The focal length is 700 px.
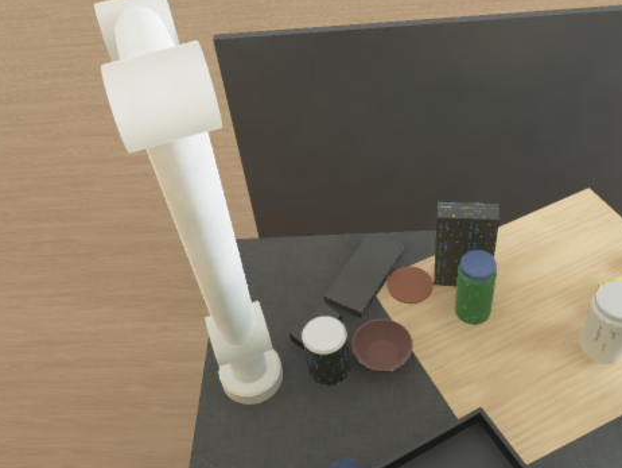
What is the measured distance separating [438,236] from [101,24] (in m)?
0.659

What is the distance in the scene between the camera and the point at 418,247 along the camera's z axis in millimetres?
1396

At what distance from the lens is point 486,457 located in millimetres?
1097

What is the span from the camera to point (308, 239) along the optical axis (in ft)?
4.721

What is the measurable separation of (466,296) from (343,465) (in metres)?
0.357

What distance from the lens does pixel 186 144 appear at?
0.663 meters

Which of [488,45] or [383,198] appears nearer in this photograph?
[488,45]

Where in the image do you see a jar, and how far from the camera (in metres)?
(613,323), 1.101 metres

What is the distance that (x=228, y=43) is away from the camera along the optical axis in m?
1.497

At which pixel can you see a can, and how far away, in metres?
[326, 349], 1.131 metres

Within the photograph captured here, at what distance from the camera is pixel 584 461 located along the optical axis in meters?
1.082

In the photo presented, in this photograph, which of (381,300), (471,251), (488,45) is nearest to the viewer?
(471,251)

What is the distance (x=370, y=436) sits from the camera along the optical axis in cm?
114.3

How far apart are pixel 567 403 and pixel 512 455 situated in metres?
0.151

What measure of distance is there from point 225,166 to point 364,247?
64.46 inches

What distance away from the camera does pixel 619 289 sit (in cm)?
112.1

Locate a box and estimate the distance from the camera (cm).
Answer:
(462, 236), 121.6 cm

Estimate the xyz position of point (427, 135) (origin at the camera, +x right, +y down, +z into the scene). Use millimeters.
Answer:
(280, -236, 1673)

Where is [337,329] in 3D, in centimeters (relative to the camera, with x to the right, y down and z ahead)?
(4.3, 15.8, 115.4)

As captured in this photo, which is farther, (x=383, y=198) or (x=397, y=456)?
(x=383, y=198)
